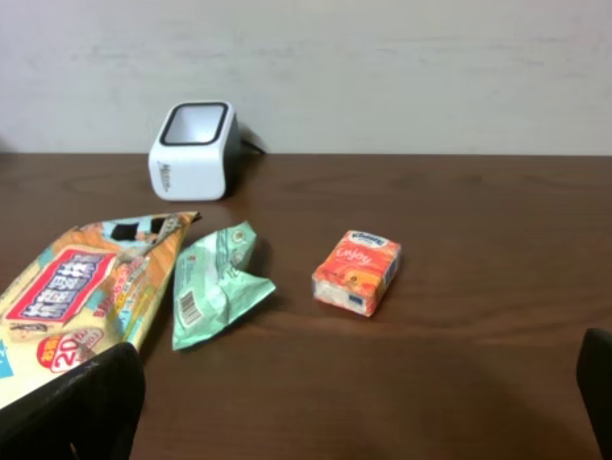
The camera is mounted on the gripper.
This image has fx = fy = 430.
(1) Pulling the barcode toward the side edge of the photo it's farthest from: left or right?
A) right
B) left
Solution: A) right
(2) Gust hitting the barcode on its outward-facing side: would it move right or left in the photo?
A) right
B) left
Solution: A) right
